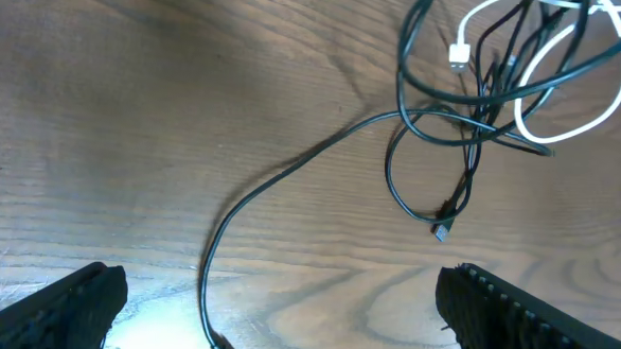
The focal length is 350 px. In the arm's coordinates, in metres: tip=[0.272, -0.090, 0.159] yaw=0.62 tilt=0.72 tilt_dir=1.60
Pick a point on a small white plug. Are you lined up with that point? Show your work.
Small white plug: at (459, 49)
Going straight down, the gripper lands at: (177, 235)
Offset right in the image: about 0.290 m
Offset up in the image: about 0.197 m
Image right, in the arm's axes = (cos(yaw), sin(yaw)) = (cos(0.62), sin(0.62)) = (0.814, 0.581)
Image up, in the arm's axes = (-sin(yaw), cos(yaw)) = (-0.581, 0.814)
Move = offset right * image right + offset up * image up = 0.290 * (0.814, 0.581) + 0.197 * (-0.581, 0.814) = (0.122, 0.329) m
New position = tip + move = (0.272, -0.090) + (0.122, 0.329) = (0.394, 0.239) m
Length of the move = sqrt(0.122^2 + 0.329^2) = 0.351 m
Lined up (within 0.02 m)? 0.351 >= 0.02, so no
